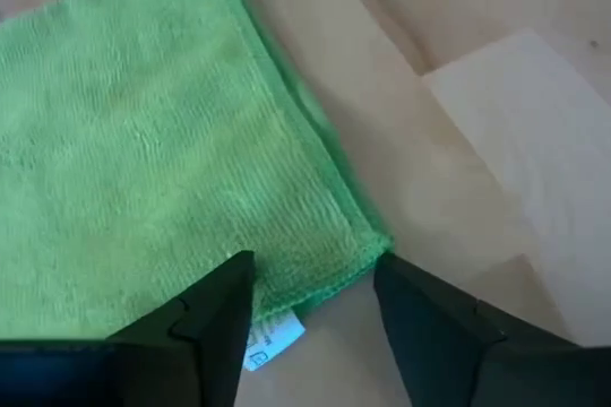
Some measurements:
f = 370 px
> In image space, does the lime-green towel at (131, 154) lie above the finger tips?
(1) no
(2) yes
2
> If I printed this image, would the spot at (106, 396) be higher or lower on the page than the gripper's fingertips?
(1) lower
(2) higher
1
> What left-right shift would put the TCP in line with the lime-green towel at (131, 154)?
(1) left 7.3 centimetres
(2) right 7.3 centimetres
1
